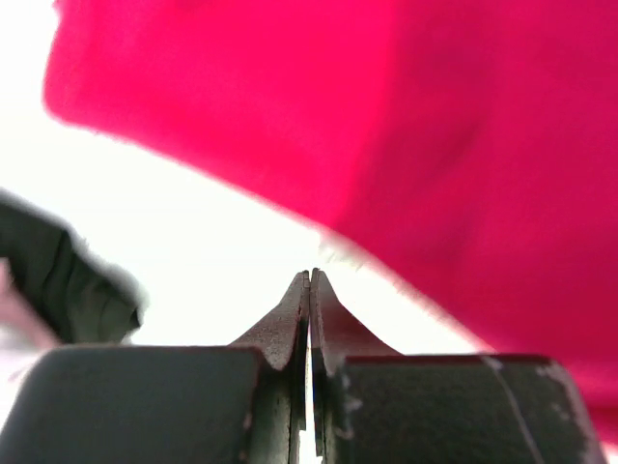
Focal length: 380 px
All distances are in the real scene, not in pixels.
distance from point x=533, y=37 to point x=292, y=439 is roughly 10.7 cm
Between point x=292, y=439 and point x=533, y=37, the greater distance from the camera belongs to point x=533, y=37.
The photo places point x=276, y=281 at a depth of 17.5 cm.
